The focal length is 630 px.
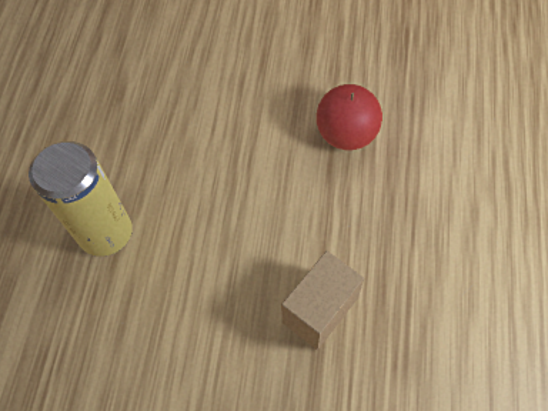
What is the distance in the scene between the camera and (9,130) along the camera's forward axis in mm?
699

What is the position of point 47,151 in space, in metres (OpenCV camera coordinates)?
(-0.181, -0.043, 0.530)

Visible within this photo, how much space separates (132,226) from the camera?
642mm

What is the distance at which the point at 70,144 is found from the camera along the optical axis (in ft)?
1.746

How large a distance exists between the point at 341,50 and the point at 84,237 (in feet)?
1.181

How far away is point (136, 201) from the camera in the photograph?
658 millimetres

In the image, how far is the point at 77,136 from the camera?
69.4 cm

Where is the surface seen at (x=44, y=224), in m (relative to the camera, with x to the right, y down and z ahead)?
(-0.225, 0.019, 0.650)

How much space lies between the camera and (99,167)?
534 millimetres

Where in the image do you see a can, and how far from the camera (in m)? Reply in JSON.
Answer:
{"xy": [80, 197], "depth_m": 0.524}

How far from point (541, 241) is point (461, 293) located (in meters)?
0.105

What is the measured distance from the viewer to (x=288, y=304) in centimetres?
54.3

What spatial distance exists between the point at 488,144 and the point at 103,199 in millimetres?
406

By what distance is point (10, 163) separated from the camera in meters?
0.681
